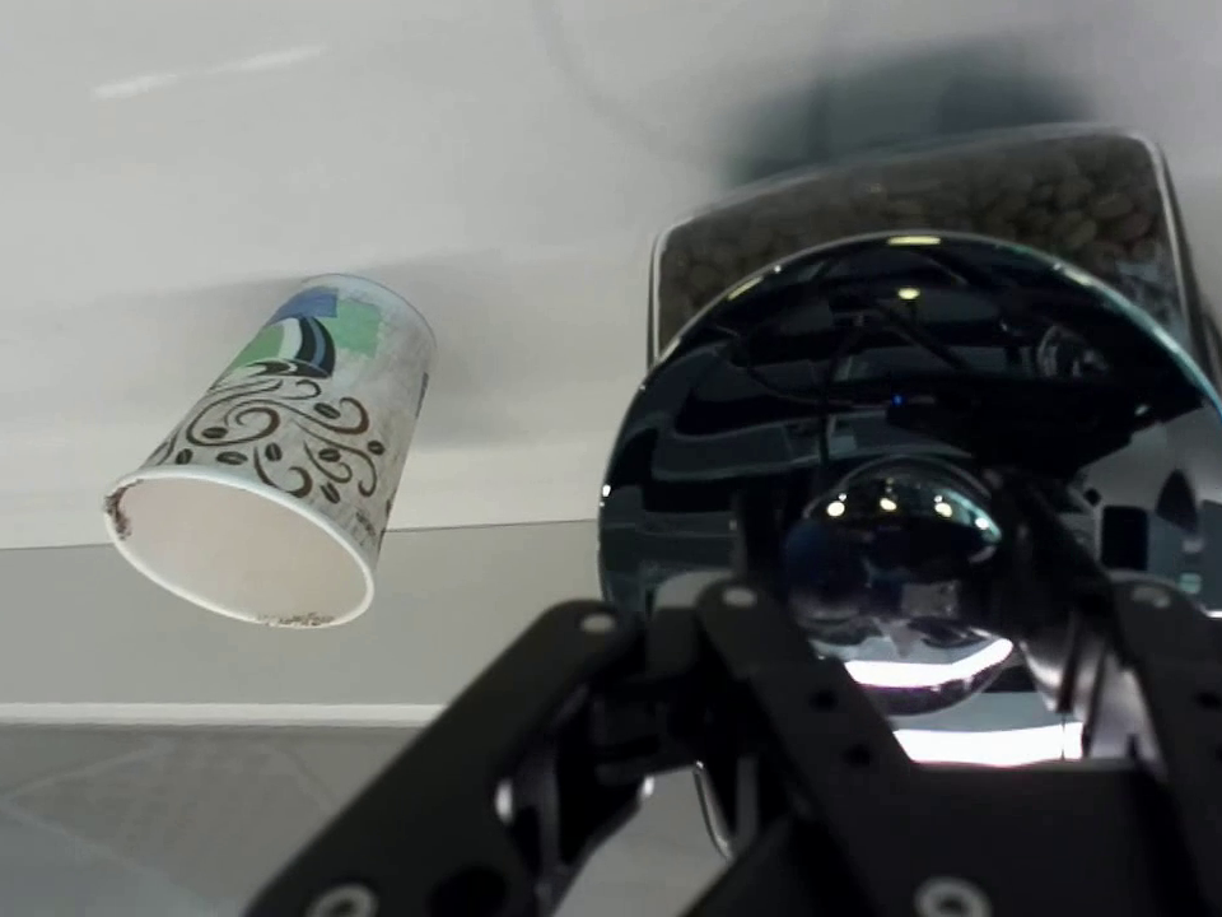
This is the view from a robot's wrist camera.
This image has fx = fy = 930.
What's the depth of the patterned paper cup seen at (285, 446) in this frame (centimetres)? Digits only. 29.5
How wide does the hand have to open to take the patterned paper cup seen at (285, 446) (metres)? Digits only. 0.077
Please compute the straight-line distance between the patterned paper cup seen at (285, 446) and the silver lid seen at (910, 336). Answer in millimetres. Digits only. 211
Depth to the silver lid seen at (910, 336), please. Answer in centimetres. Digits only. 17.5
